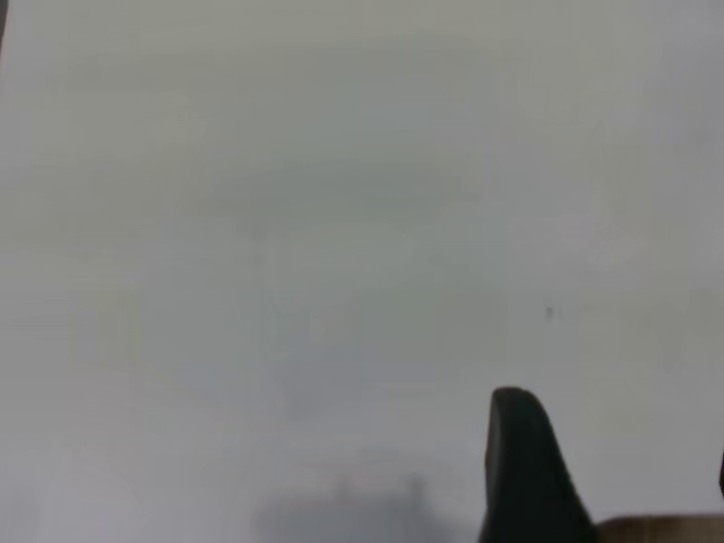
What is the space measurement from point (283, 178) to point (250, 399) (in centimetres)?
16.3

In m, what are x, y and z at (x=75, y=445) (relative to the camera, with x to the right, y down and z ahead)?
(-0.194, 0.109, 0.461)

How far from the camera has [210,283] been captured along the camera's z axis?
1.607 ft

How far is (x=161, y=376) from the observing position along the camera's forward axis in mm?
473

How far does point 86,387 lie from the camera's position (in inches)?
18.58

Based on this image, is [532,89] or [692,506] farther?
[532,89]

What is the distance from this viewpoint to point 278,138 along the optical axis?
0.519 meters

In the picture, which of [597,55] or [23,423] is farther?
[597,55]

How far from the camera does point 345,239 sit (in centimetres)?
49.5

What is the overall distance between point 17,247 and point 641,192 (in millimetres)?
448

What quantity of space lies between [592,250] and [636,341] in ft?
0.224

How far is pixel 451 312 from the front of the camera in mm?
477

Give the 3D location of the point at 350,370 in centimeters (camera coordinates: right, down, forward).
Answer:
(-1.3, 6.2, 46.9)

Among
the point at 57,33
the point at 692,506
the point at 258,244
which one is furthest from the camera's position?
the point at 57,33

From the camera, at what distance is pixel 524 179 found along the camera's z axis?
50.3 centimetres

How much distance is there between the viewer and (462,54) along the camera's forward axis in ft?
1.748

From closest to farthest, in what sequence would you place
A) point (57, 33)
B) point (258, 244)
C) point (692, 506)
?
point (692, 506), point (258, 244), point (57, 33)

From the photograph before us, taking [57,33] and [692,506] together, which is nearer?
[692,506]

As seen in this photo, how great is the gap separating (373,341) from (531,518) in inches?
15.35

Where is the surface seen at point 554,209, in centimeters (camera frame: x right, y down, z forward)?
(13.2, -5.0, 49.5)

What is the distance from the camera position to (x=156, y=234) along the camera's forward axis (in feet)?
1.645

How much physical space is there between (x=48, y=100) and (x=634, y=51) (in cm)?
44.7

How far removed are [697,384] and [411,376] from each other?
187 mm
